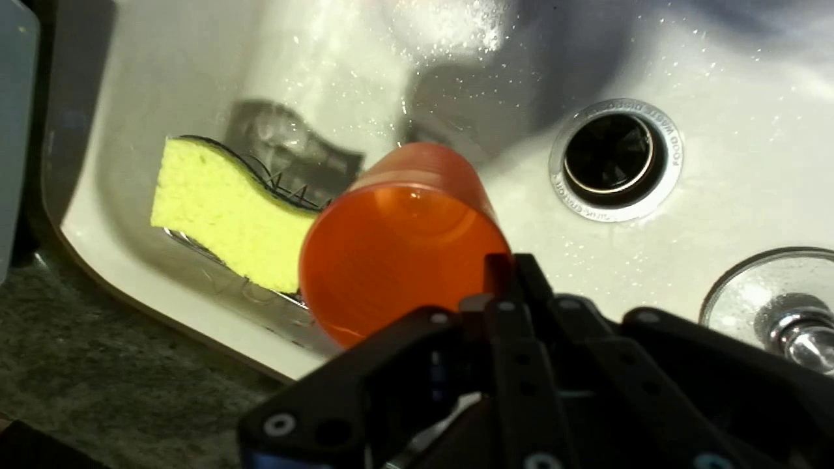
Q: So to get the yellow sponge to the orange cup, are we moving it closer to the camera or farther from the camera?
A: closer
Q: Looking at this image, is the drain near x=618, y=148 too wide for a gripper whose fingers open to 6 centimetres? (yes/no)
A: yes
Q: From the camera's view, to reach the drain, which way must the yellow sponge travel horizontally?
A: right
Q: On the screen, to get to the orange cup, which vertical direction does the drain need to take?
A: down
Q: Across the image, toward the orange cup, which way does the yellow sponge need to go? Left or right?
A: right
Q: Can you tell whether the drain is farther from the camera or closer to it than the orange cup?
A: farther
